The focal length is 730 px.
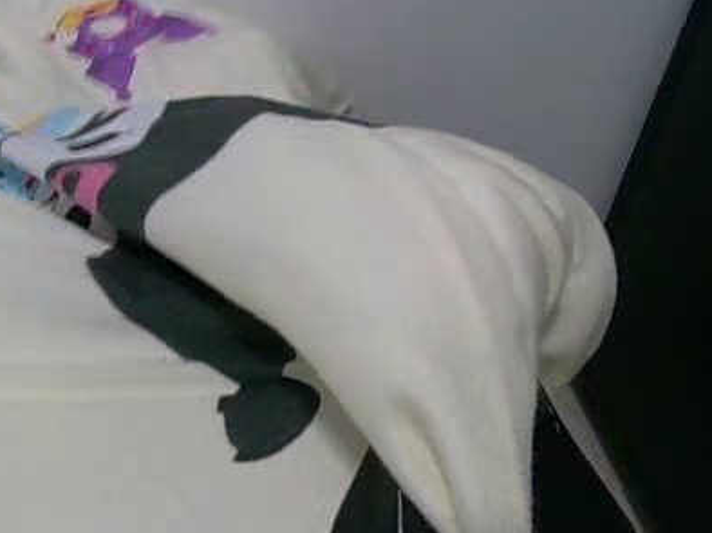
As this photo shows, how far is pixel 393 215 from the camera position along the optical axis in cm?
9.2

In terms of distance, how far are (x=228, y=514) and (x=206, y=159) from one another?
0.058m

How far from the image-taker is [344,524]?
0.070 m

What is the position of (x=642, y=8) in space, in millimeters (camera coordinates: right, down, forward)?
(353, -319, 884)

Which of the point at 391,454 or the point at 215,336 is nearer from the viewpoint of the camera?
the point at 391,454

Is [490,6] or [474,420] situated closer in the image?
[474,420]

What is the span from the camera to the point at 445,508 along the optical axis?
0.228ft

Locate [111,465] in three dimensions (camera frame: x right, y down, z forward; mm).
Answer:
(-39, 32, 119)

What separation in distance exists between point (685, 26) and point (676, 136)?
0.444ft

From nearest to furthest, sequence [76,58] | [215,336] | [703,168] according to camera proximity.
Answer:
[215,336] → [76,58] → [703,168]

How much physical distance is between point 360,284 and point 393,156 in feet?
0.089

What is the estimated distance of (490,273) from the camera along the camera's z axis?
0.279ft

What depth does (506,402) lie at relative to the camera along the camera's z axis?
2.91 inches

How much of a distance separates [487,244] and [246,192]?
1.60 inches

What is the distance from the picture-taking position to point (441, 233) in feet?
0.289

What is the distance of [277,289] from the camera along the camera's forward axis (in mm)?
95

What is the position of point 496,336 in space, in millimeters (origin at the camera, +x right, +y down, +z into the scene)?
(15, 8, 79)

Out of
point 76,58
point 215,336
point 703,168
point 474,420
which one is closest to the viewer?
point 474,420

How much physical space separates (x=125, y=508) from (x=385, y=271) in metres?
0.058

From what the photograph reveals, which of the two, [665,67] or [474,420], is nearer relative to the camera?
[474,420]

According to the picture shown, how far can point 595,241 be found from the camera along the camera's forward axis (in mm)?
124

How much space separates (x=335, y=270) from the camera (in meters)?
0.089
